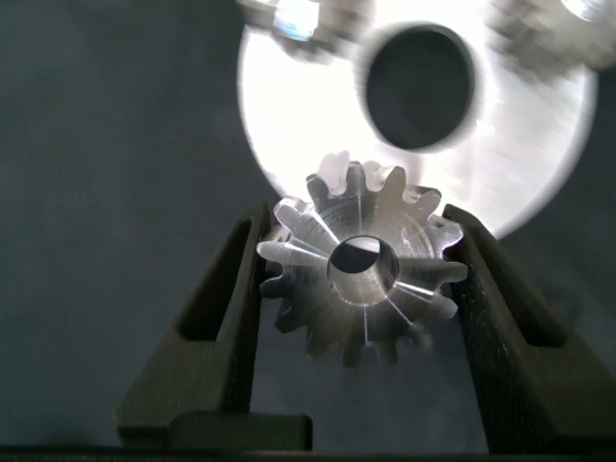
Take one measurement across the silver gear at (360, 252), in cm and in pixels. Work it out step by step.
True size ≈ 4.3 cm
Edge pixels: (352, 162), (370, 346)
Size in the image = √((370 - 352)² + (346 - 162)²) = 185 px
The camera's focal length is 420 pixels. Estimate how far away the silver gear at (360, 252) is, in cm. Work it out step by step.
Distance = focal length × true size / size in the image = 420 × 4.3 / 185 = 9.8 cm
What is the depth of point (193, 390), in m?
0.067
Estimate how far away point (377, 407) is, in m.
0.193
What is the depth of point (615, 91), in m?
0.173
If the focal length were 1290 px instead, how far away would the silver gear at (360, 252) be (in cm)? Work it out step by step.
Distance = focal length × true size / size in the image = 1290 × 4.3 / 185 = 30.0 cm
